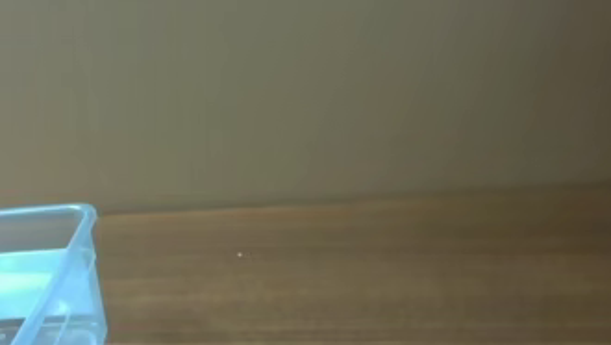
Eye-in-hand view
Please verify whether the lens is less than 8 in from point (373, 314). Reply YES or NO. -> NO
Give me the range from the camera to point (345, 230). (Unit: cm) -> About 56.5 cm
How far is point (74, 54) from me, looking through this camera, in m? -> About 0.571 m
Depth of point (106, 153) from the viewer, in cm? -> About 61.1 cm
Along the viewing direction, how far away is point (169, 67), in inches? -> About 22.8 in
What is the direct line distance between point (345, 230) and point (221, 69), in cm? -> About 19.4 cm
